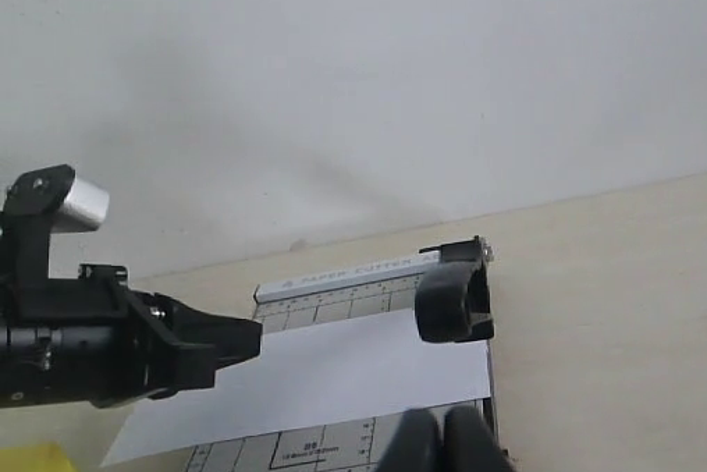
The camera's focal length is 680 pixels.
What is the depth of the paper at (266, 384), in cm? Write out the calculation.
Actual span ≈ 24.8 cm
Endpoints: (136, 408), (486, 345)
Apparent span = √((486 − 136)² + (408 − 345)²) = 356 px
Distance = focal length × actual span / apparent span = 680 × 24.8 / 356 = 47.4 cm
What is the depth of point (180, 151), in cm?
65.6
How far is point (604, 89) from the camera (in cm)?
61.4
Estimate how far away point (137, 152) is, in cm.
65.8
